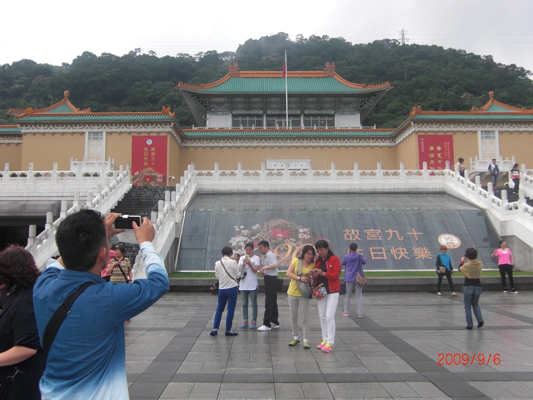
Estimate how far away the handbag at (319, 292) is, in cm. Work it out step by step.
Opposite edges: (321, 283), (321, 299)
True size ~ 23.2 cm
Size in pixels = 299 - 283 = 16 px
Focal length ~ 510 px
Distance = focal length * true size / size in pixels = 510 * 23.2 / 16 = 739.5 cm
